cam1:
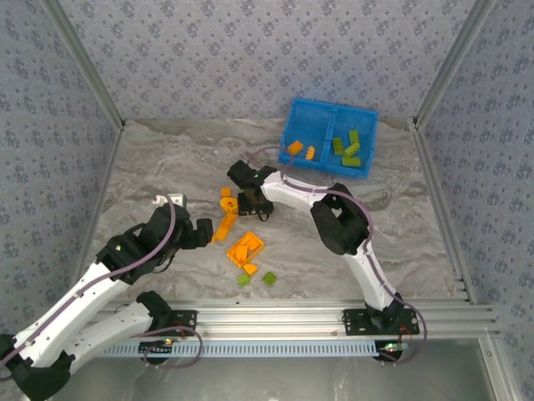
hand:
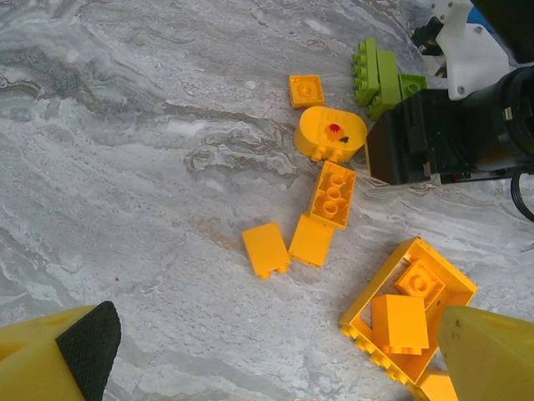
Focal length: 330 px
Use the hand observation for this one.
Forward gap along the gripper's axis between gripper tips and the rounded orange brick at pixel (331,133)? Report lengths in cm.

The approach-axis offset between the TCP and the rounded orange brick at pixel (331,133) is 22.5 centimeters.

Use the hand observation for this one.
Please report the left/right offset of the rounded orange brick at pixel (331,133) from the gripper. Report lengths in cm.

The side offset from the fingertips to the rounded orange brick at pixel (331,133) works out to 5.1 centimeters to the right.

